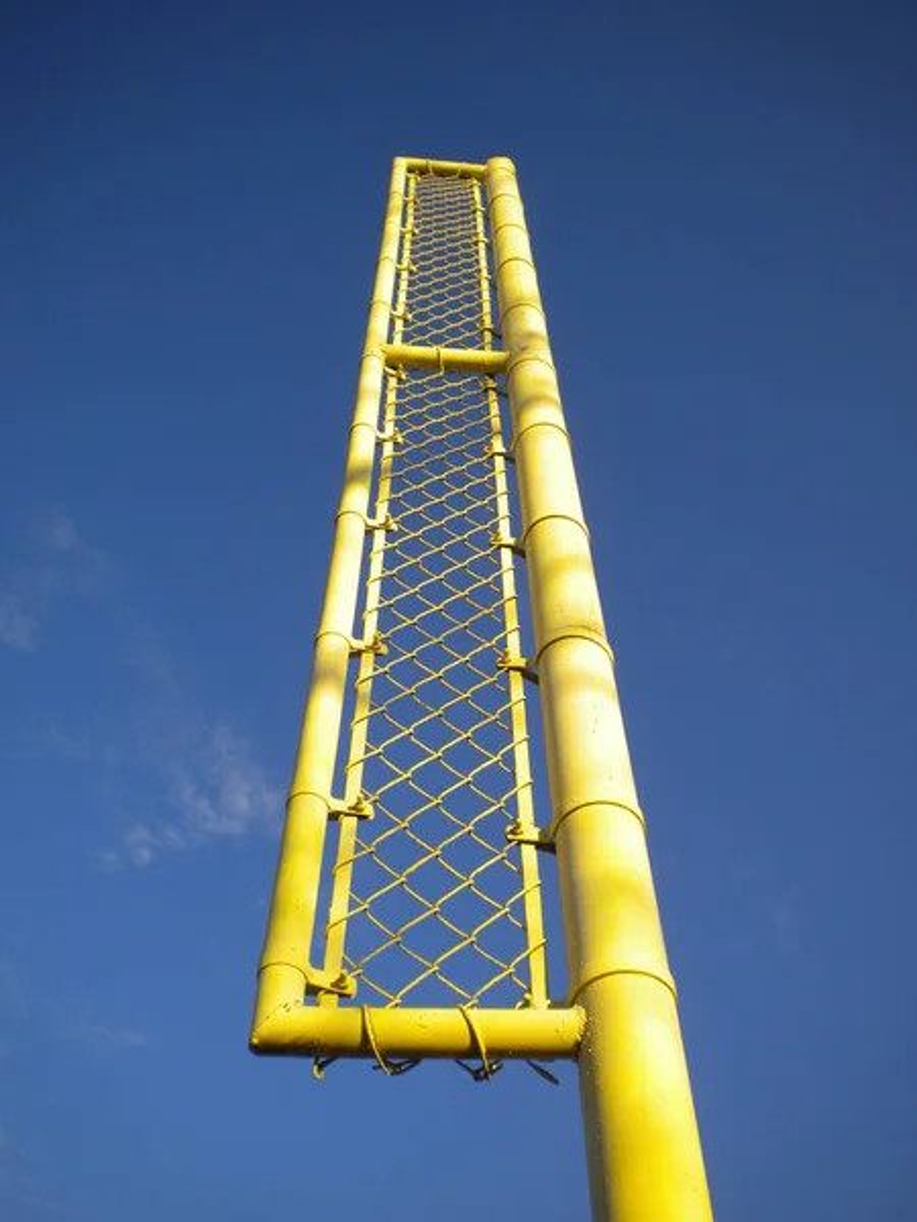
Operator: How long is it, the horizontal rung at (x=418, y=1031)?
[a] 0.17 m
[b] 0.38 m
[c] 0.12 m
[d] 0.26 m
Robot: [b]
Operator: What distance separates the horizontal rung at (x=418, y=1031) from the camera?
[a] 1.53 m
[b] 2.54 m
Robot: [a]
